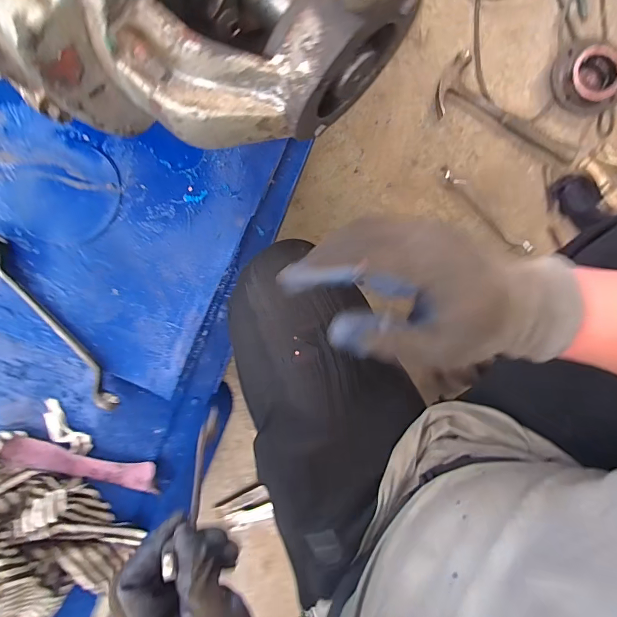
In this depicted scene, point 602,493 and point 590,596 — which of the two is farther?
point 602,493

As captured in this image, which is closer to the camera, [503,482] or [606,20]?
[503,482]

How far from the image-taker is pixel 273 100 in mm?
318

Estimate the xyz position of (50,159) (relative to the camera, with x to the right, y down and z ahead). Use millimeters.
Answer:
(-418, -242, 576)

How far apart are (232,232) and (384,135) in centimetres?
44.2

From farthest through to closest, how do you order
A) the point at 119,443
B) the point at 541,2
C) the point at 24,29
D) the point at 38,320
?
the point at 541,2, the point at 119,443, the point at 38,320, the point at 24,29

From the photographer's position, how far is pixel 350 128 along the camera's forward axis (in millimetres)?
792

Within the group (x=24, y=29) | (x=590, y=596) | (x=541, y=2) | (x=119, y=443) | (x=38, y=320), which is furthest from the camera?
(x=541, y=2)

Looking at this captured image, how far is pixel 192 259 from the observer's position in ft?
1.905

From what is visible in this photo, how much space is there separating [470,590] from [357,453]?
0.166 metres

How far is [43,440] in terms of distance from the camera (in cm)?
58.4

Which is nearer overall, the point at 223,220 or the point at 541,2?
the point at 223,220

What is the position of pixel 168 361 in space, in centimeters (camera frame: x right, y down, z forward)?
(-22.0, 8.1, 58.0)

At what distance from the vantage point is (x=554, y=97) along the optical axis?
787 mm

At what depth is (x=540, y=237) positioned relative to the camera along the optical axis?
2.713 ft

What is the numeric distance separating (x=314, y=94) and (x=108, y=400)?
0.516 meters

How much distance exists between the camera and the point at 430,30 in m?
0.779

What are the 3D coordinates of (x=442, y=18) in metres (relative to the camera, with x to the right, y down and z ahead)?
(0.282, -0.620, 0.781)

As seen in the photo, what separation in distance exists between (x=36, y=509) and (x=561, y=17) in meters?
1.310

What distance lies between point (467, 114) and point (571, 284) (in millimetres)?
701

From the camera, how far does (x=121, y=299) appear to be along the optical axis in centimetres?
57.5

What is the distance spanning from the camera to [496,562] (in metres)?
0.281

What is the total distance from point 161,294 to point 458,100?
72.0cm
